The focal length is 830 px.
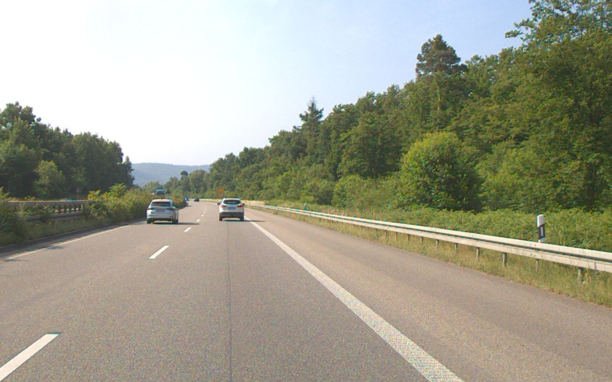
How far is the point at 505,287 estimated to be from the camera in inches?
612

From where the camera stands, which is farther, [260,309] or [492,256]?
[492,256]

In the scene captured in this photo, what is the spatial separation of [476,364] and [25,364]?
14.0ft

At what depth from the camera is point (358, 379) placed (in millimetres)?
7290

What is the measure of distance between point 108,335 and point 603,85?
1627 inches

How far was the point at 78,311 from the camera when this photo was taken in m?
11.2

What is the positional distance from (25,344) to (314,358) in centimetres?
304

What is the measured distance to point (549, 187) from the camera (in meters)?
44.2

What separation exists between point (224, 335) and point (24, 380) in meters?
2.98

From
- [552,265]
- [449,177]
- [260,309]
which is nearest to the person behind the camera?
[260,309]

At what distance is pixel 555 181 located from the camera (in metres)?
44.5

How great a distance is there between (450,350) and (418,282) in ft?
24.2

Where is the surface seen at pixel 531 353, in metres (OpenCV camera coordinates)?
(2.32, 1.60, 8.70)

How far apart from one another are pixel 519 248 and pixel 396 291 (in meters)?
4.39

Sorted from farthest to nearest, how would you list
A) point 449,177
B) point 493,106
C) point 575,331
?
point 493,106 → point 449,177 → point 575,331

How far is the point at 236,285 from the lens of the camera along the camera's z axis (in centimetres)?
1506

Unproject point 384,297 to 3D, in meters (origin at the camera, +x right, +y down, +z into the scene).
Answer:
(1.27, 1.66, 13.60)

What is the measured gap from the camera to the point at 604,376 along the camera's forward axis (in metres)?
7.68

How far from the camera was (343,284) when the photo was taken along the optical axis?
15474 millimetres

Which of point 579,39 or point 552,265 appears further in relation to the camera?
point 579,39

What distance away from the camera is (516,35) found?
4764 centimetres

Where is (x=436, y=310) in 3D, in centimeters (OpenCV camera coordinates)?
(186, 164, 1199)

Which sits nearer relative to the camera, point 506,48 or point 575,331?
point 575,331
